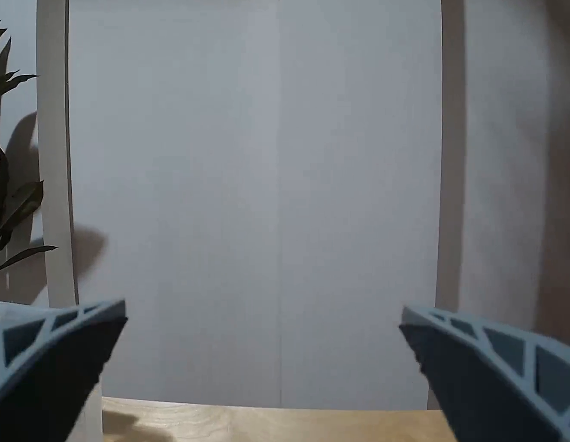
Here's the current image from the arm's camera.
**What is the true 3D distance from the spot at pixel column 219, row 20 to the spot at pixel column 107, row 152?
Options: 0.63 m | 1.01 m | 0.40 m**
0.63 m

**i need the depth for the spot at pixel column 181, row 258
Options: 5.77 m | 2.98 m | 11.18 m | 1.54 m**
1.54 m

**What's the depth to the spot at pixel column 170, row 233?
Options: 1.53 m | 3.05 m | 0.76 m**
1.53 m

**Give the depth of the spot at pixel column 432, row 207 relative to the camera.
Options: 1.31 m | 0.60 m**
1.31 m

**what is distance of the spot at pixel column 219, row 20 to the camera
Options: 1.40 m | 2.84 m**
1.40 m

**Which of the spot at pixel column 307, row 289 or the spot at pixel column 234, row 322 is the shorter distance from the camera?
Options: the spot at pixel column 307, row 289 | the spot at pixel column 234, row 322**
the spot at pixel column 307, row 289

